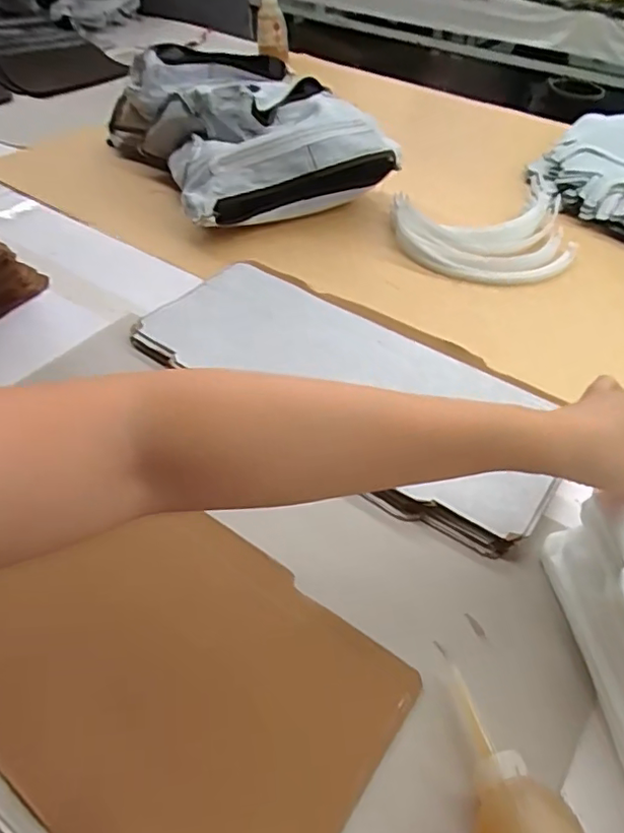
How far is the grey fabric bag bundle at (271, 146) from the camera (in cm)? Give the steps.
Edges: (135, 56), (383, 181)
Real size ≈ 40.2 cm
Size in pixels = √((383 − 135)² + (181 − 56)²) = 278 px
Focal length ≈ 590 px
Depth = focal length × real size ÷ size in pixels = 590 × 40.2 ÷ 278 = 85.3 cm
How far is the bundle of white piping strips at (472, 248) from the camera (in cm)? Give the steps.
Edges: (398, 245), (561, 229)
Real size ≈ 21.5 cm
Size in pixels = √((561 − 398)² + (245 − 229)²) = 164 px
Depth = focal length × real size ÷ size in pixels = 590 × 21.5 ÷ 164 = 77.3 cm
